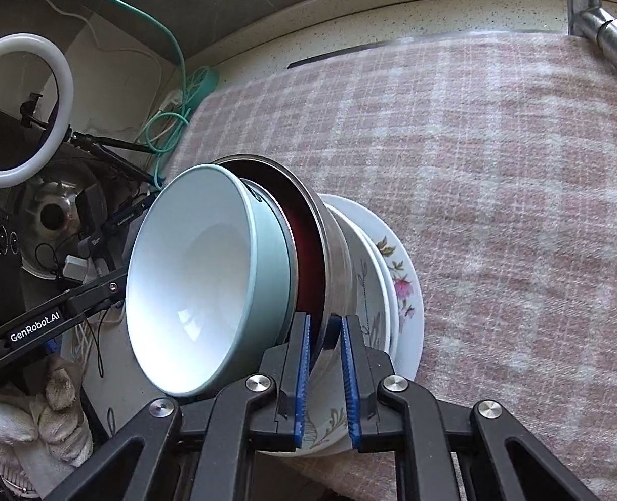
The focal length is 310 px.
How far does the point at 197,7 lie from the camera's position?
0.426m

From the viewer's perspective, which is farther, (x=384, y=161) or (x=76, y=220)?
(x=76, y=220)

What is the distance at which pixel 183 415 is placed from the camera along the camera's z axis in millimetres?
71

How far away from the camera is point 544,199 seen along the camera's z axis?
16.2 centimetres

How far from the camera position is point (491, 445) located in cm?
5.2

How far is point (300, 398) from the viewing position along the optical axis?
0.077m

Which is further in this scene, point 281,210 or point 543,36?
point 543,36

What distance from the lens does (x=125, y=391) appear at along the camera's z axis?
457 mm

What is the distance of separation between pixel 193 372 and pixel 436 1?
48.2 cm

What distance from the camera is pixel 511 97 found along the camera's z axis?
18.7 centimetres

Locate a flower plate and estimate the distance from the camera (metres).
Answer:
(402, 288), 0.186 metres

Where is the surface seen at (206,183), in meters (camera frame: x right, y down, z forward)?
(-0.051, -0.033, 0.148)

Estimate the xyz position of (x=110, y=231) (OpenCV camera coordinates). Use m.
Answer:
(-0.348, -0.032, 0.468)

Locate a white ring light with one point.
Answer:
[10, 111]

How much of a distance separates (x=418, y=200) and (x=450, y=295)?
73 millimetres

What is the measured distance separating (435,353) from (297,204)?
134mm

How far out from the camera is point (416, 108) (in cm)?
23.7

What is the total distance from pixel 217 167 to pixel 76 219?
28.83 inches

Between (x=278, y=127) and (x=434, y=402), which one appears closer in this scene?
(x=434, y=402)
